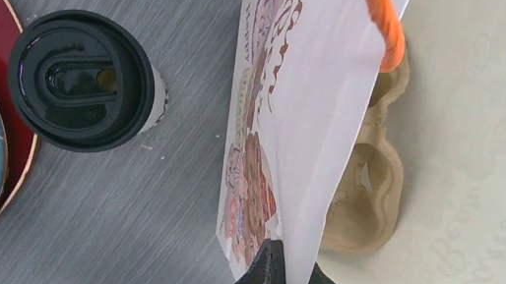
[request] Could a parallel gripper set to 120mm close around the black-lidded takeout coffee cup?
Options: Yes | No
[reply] Yes
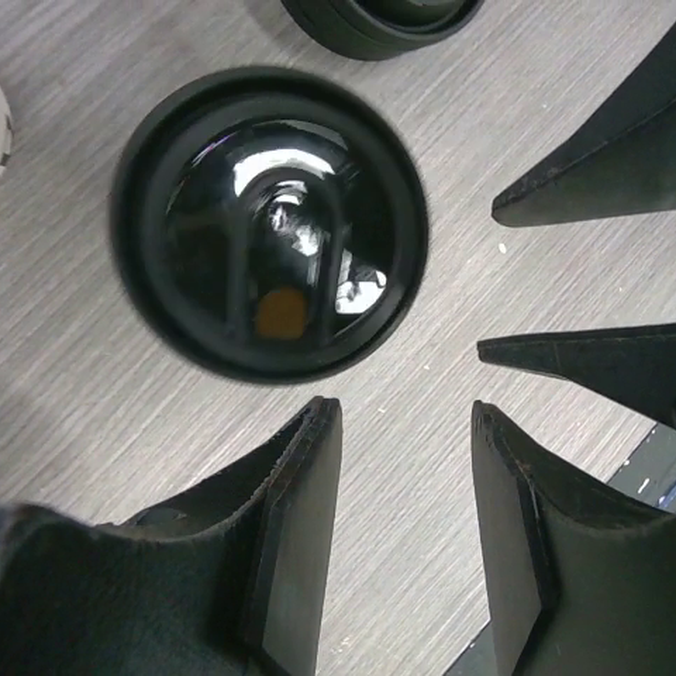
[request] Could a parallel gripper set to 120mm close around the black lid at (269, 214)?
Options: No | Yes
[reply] Yes
